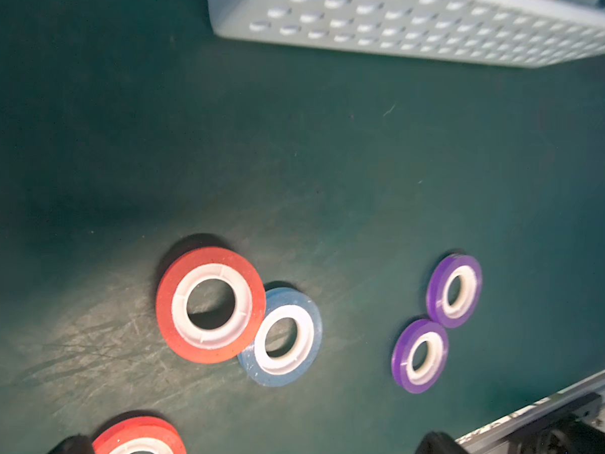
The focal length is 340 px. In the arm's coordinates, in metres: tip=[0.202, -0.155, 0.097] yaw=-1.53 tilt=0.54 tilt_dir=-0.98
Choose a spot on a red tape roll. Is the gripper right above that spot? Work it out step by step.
Red tape roll: at (197, 344)
Going straight down, the gripper lands at: (187, 321)
Offset right in the picture ≈ 0.005 m
Offset up in the picture ≈ -0.011 m
Picture right, in the arm's axes = (cos(yaw), sin(yaw)) = (cos(-1.53), sin(-1.53)) = (0.041, -0.999)
Picture up, in the arm's axes = (-sin(yaw), cos(yaw)) = (0.999, 0.041)
Move = offset right * picture right + offset up * picture up = 0.005 * (0.041, -0.999) + (-0.011) * (0.999, 0.041) = (-0.011, -0.005) m
New position = tip + move = (0.202, -0.155) + (-0.011, -0.005) = (0.191, -0.160) m
Distance to move = sqrt((-0.011)^2 + (-0.005)^2) = 0.012 m
Lined up (within 0.02 m)? 0.012 < 0.02, so yes
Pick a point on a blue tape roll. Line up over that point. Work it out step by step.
Blue tape roll: at (271, 371)
Going straight down, the gripper lands at: (187, 321)
Offset right in the picture ≈ 0.047 m
Offset up in the picture ≈ -0.040 m
Picture right, in the arm's axes = (cos(yaw), sin(yaw)) = (cos(-1.53), sin(-1.53)) = (0.041, -0.999)
Picture up, in the arm's axes = (-sin(yaw), cos(yaw)) = (0.999, 0.041)
Move = offset right * picture right + offset up * picture up = 0.047 * (0.041, -0.999) + (-0.040) * (0.999, 0.041) = (-0.038, -0.049) m
New position = tip + move = (0.202, -0.155) + (-0.038, -0.049) = (0.164, -0.204) m
Distance to move = sqrt((-0.038)^2 + (-0.049)^2) = 0.062 m
Lined up before moving (within 0.02 m)? 0.062 >= 0.02, so no
